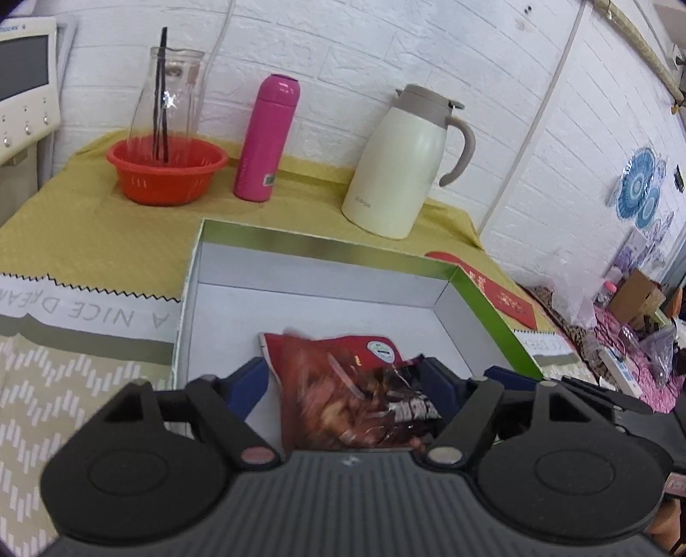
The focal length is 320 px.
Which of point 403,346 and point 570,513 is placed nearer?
point 570,513

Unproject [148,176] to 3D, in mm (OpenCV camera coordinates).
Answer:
(-249, -132, 315)

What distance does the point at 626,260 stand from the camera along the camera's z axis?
1068 mm

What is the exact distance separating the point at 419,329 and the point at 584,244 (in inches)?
37.65

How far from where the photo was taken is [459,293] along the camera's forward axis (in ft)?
1.154

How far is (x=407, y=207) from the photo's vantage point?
20.39 inches

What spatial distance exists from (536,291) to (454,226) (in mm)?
424

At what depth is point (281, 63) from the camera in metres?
0.421

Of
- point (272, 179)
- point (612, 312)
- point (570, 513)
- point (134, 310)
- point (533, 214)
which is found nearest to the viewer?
point (570, 513)

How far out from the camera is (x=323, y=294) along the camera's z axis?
325 mm

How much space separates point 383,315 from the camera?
34.4cm

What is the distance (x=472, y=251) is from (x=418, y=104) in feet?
1.118

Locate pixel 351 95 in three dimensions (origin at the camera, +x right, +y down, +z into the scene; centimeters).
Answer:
(-0.3, -32.9, 48.6)

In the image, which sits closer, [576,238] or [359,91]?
[359,91]

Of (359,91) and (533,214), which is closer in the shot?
(359,91)

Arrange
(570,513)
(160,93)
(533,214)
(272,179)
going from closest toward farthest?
(570,513), (160,93), (272,179), (533,214)

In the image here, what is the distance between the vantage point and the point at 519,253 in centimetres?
84.2

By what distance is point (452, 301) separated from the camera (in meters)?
0.361

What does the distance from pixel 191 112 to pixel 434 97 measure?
14.10 inches

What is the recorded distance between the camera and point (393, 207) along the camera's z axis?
1.672 ft

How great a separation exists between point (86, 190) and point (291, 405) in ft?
1.359

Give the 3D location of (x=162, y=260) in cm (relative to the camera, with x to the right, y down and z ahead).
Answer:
(-19.4, -2.5, 28.2)

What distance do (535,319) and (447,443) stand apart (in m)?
0.533
